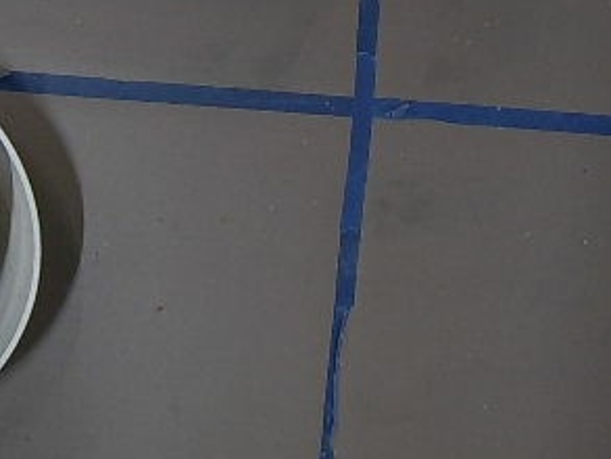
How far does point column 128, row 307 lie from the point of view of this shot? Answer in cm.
49.5 cm
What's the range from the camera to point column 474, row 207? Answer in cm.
48.6 cm
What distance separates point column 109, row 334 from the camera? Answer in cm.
49.7 cm
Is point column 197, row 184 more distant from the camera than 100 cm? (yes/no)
no
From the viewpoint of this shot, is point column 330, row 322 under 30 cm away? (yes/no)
no
